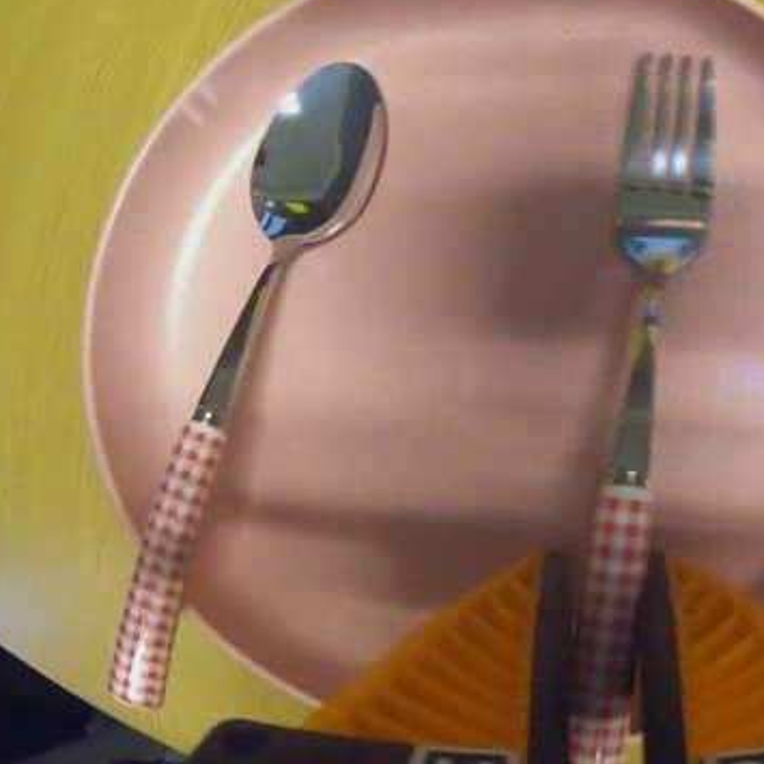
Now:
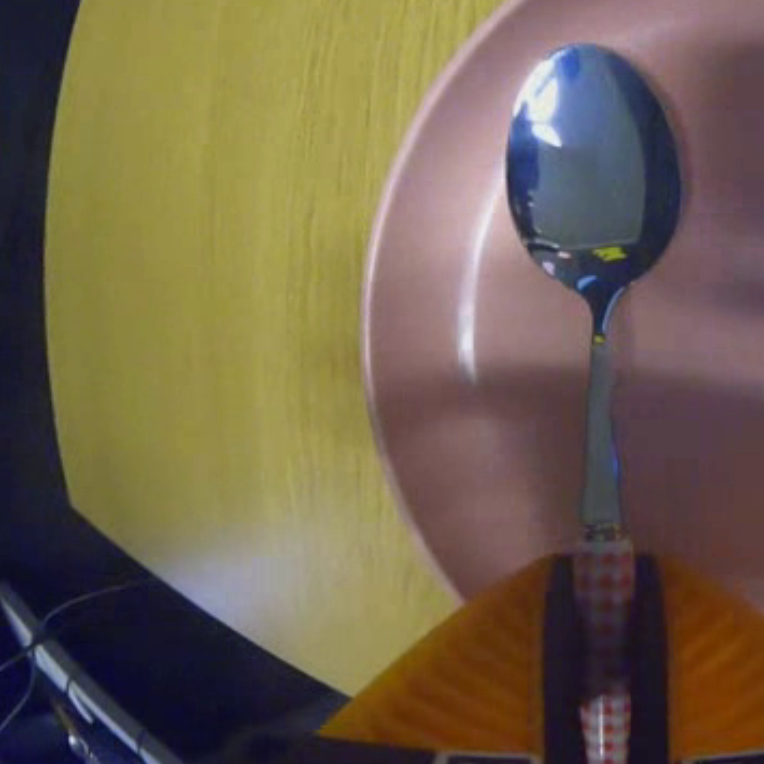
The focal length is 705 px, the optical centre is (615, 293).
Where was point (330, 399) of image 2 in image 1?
[48, 378]
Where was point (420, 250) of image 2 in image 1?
[137, 228]
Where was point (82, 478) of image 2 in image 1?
out of view
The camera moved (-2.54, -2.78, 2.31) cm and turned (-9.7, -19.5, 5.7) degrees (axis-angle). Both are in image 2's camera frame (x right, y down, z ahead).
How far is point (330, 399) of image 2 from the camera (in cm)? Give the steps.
Match in image 1: (48, 378)
Lens distortion: too large to triangulate
Depth ≈ 22.2 cm
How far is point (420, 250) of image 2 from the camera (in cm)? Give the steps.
Match in image 1: (137, 228)
Lens distortion: too large to triangulate
Depth ≈ 16.3 cm
